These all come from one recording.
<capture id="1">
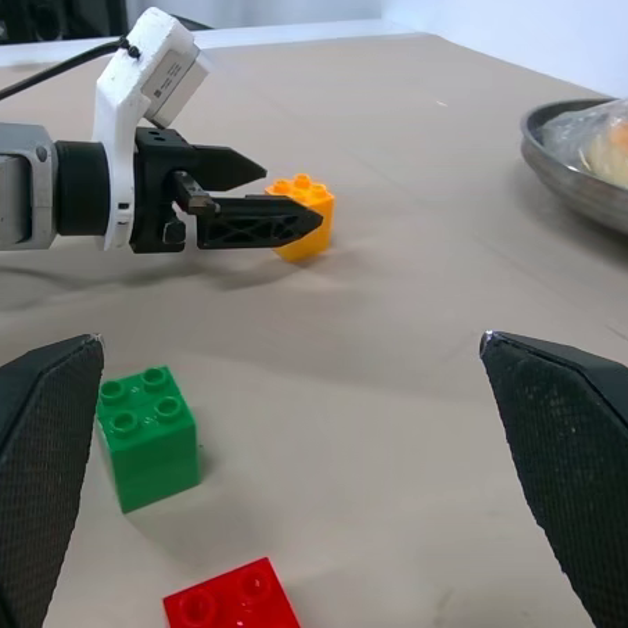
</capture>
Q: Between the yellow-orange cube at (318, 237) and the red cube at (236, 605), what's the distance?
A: 8.9 inches
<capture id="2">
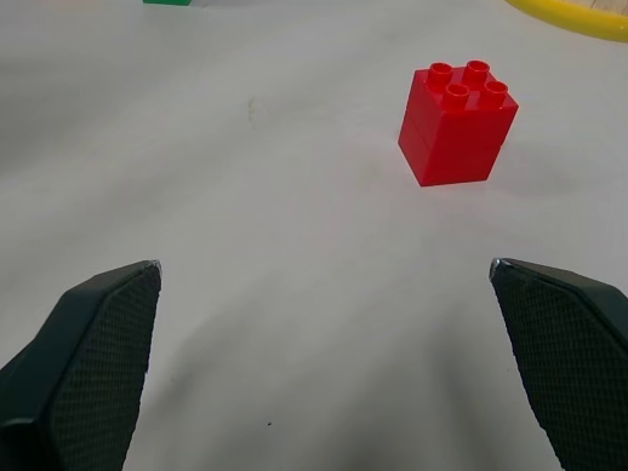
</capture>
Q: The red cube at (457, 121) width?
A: 1.5 inches
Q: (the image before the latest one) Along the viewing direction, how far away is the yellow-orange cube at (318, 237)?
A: 12.9 inches
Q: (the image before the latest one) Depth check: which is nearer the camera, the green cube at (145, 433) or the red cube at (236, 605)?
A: the red cube
